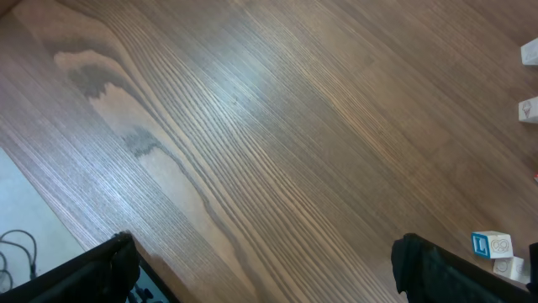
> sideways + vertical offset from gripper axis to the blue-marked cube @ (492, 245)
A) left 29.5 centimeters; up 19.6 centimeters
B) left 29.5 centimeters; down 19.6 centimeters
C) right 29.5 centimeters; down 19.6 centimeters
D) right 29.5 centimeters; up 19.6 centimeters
C
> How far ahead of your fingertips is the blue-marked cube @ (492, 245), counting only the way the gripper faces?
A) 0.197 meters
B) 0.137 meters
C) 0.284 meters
A
